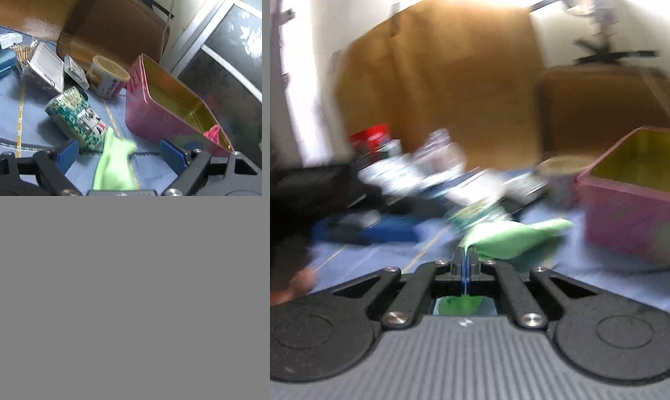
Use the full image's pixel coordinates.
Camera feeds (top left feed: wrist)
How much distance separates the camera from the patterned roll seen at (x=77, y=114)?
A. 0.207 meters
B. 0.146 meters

A.

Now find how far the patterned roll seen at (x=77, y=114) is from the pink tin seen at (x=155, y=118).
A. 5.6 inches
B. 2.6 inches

A.

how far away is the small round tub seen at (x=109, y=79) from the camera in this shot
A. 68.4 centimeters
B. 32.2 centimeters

B.

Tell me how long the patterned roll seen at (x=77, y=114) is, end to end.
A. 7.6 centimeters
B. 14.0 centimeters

A.

